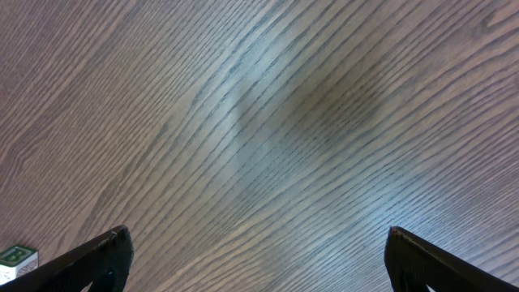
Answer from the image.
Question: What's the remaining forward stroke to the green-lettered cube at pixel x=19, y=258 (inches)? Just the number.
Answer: 5.7

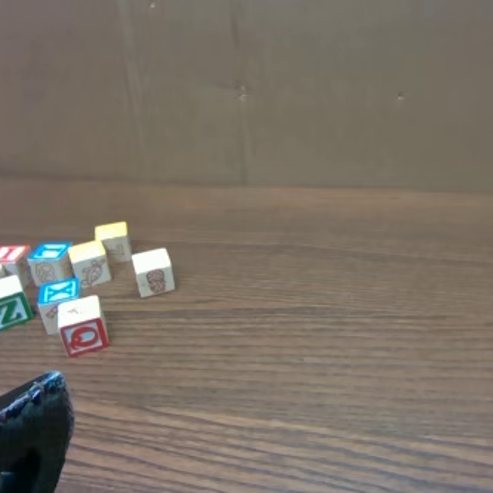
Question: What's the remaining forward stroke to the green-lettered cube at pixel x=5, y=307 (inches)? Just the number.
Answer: 9.9

